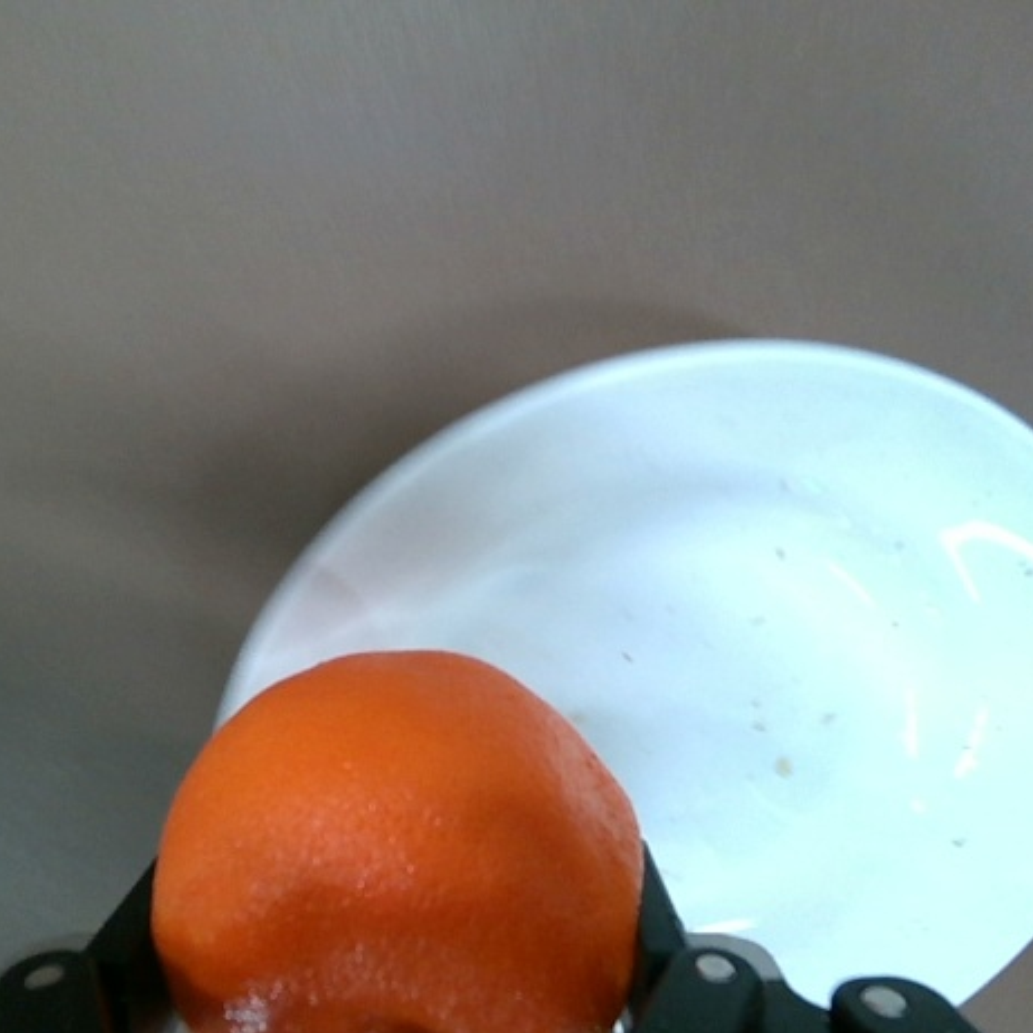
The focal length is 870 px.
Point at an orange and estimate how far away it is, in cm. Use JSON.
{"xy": [401, 859], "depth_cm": 11.7}
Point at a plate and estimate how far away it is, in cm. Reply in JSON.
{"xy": [828, 604], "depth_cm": 20.8}
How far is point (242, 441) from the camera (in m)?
0.195
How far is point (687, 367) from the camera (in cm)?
17.4
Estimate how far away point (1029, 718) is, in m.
0.214
